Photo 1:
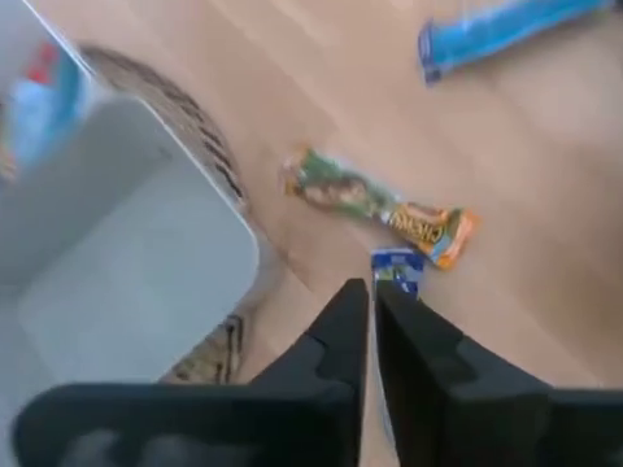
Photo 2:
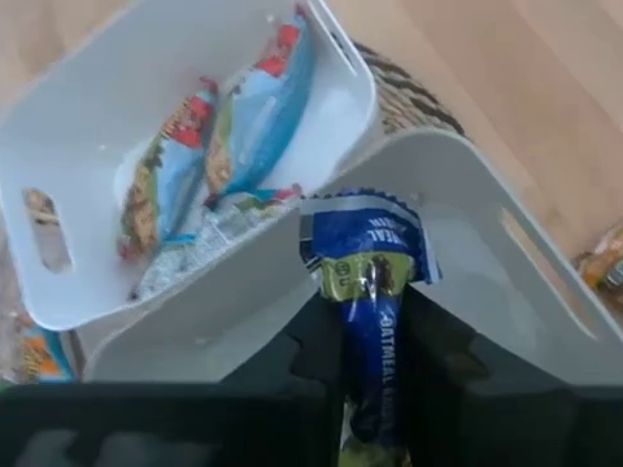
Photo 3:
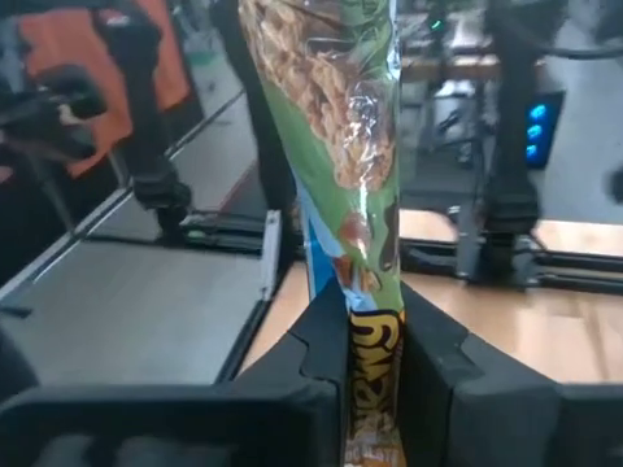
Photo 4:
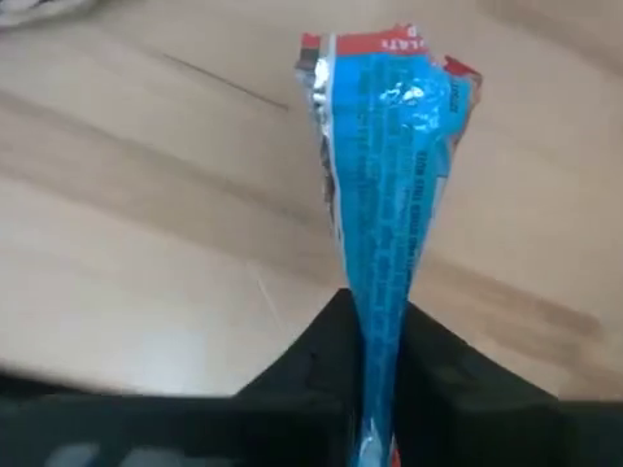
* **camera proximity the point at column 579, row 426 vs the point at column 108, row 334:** The point at column 579, row 426
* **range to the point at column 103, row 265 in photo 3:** 2.178 meters
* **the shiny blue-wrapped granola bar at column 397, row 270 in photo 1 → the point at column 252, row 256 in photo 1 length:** 0.099 meters
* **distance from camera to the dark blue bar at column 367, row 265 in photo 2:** 0.082 meters
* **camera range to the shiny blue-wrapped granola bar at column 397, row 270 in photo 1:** 0.272 meters
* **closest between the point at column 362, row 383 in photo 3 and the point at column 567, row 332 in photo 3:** The point at column 362, row 383 in photo 3
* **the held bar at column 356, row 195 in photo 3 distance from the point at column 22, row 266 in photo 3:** 2.710 meters
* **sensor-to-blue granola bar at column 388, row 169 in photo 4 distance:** 0.064 meters
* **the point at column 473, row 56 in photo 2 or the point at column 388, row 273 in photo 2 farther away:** The point at column 473, row 56 in photo 2
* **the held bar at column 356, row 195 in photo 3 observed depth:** 0.075 meters
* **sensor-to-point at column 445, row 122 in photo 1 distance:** 0.290 meters
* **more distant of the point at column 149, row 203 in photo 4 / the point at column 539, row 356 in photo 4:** The point at column 539, row 356 in photo 4
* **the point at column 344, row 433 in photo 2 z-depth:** 0.082 meters
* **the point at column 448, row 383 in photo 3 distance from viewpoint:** 0.062 meters
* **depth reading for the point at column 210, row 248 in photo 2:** 0.235 meters
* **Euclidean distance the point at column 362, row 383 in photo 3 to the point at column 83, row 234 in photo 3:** 2.783 meters
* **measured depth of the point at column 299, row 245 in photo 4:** 0.140 meters
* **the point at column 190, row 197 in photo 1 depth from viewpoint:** 0.310 meters
